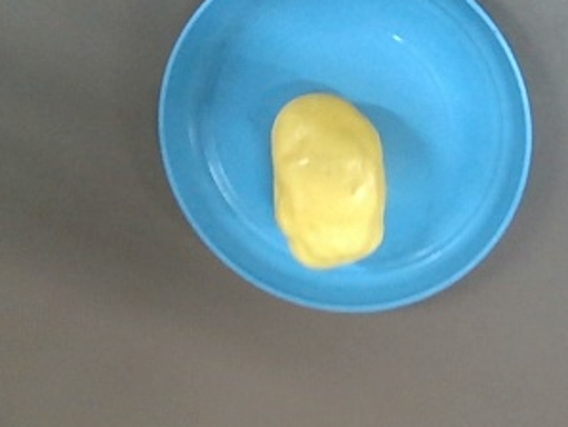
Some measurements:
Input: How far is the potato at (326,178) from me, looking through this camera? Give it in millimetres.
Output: Roughly 368 millimetres from the viewpoint.
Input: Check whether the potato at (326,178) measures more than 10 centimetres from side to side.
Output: Nope
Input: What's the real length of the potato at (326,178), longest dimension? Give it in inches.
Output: I'd say 4 inches.
